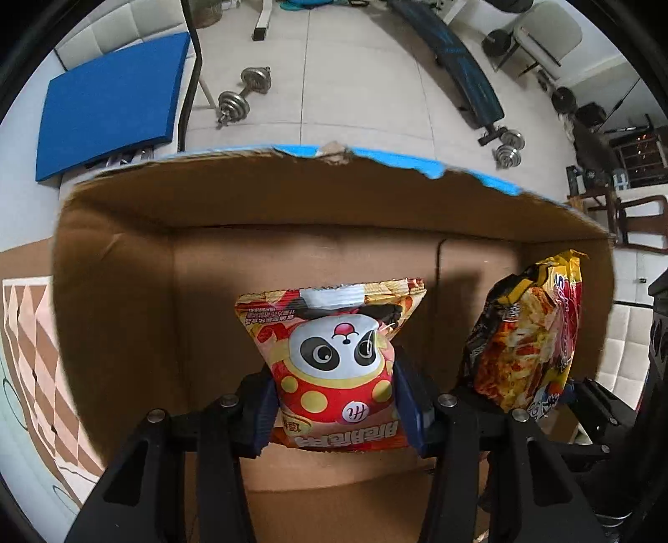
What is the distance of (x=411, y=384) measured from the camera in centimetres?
8.3

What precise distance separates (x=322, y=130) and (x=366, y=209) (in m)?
0.925

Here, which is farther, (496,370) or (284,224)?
(284,224)

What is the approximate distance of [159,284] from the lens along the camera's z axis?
0.129 m

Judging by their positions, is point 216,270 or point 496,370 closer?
point 496,370

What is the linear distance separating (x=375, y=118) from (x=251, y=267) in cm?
101.1

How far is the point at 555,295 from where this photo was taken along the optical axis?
0.102 metres

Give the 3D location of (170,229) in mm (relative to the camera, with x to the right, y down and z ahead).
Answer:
(-109, -35, 138)

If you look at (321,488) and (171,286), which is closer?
(171,286)

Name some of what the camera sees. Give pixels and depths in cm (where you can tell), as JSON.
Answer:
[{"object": "checkered cloth", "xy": [29, 355]}, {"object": "noodle pack", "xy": [530, 338]}, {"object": "weight bench", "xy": [464, 67]}, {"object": "open cardboard box", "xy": [125, 293], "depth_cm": 9.4}, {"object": "small red panda snack bag", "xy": [334, 368], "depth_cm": 8.9}]

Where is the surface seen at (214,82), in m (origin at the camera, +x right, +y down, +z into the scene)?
(-0.530, -0.858, 0.743)

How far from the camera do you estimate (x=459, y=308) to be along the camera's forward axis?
0.190m

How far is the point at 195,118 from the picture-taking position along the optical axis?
0.747 metres

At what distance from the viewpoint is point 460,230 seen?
0.160 metres

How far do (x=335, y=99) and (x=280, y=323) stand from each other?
1.078 m

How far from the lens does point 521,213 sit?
0.099 m

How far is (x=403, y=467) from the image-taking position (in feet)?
0.639

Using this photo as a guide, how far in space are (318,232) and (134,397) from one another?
149 mm
